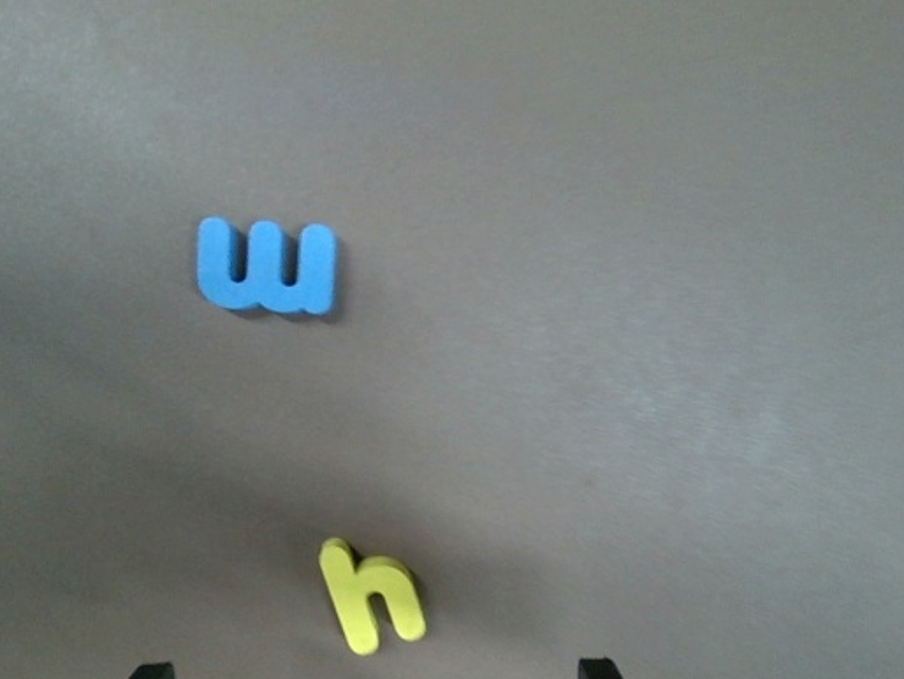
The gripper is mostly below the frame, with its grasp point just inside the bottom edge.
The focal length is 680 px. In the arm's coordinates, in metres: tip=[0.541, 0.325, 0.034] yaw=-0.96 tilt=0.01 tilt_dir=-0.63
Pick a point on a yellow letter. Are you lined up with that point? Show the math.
Yellow letter: at (387, 577)
Spot straight below the gripper: (384, 615)
Gap right in the image ≈ 0.001 m
Gap up in the image ≈ 0.012 m
Image right, in the arm's axes = (cos(yaw), sin(yaw)) = (cos(-0.96), sin(-0.96)) = (0.574, -0.819)
Image up, in the arm's axes = (-sin(yaw), cos(yaw)) = (0.819, 0.574)
Move = gap right * image right + gap up * image up = 0.001 * (0.574, -0.819) + 0.012 * (0.819, 0.574) = (0.010, 0.006) m
Target = tip + move = (0.541, 0.325) + (0.010, 0.006) = (0.551, 0.331) m
Length of the move = sqrt(0.010^2 + 0.006^2) = 0.012 m
Lined up (within 0.02 m)? 0.012 < 0.02, so yes
